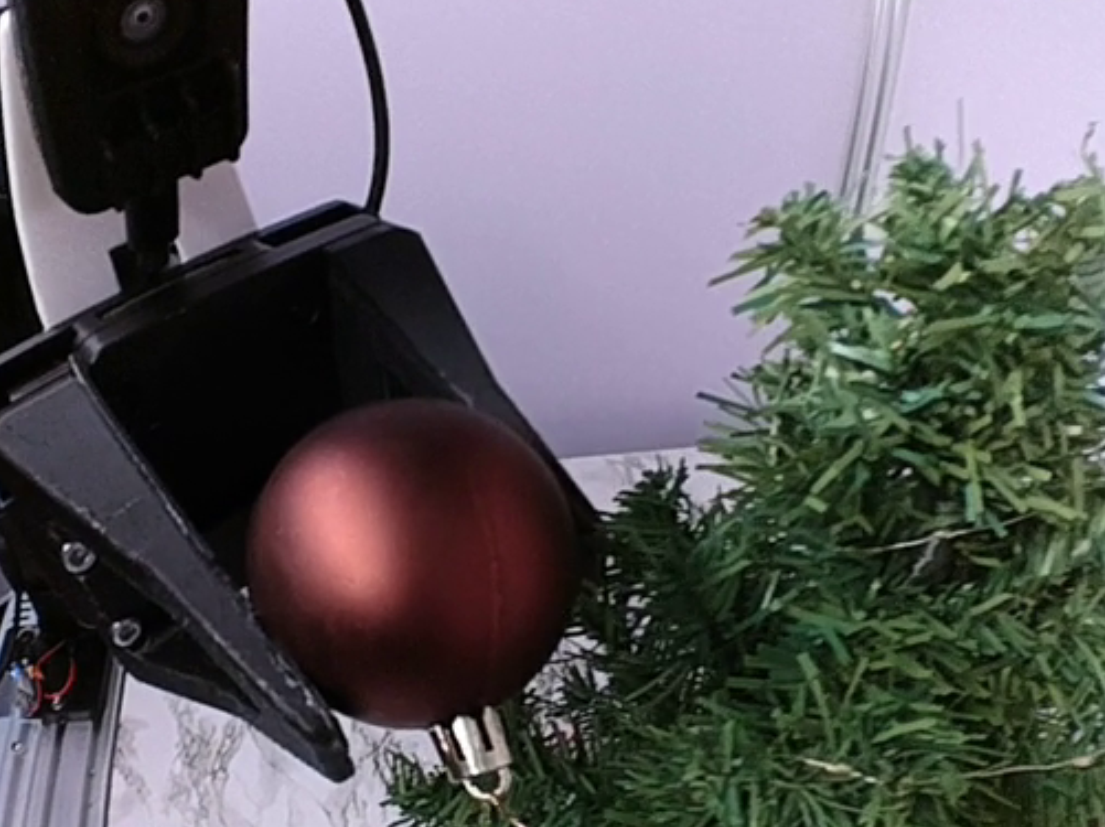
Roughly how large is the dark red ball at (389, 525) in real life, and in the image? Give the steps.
True size ~ 4.5 cm
Edge pixels: (311, 433), (523, 684)
Size in the image = sqrt((523 - 311)**2 + (684 - 433)**2) = 329 px
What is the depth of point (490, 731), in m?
0.101
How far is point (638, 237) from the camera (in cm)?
72.9
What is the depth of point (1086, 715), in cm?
14.0
